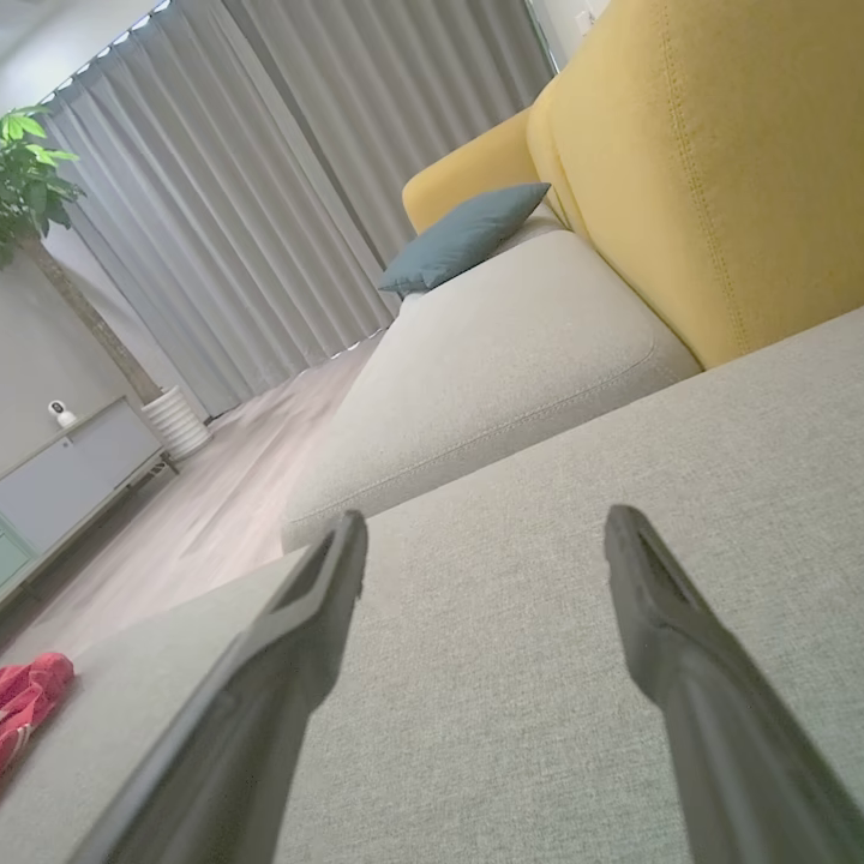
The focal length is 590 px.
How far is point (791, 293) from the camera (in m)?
0.525
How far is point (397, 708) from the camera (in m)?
0.293
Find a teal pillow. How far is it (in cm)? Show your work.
Pixel: (453, 247)
Edge pixels: (393, 292), (534, 184)
Apparent size = √((534 - 393)² + (292 - 184)²) = 178 px
Physical size ≈ 52.2 cm
Distance = focal length × physical size / apparent size = 590 × 52.2 / 178 = 173.0 cm
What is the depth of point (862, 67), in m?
0.436
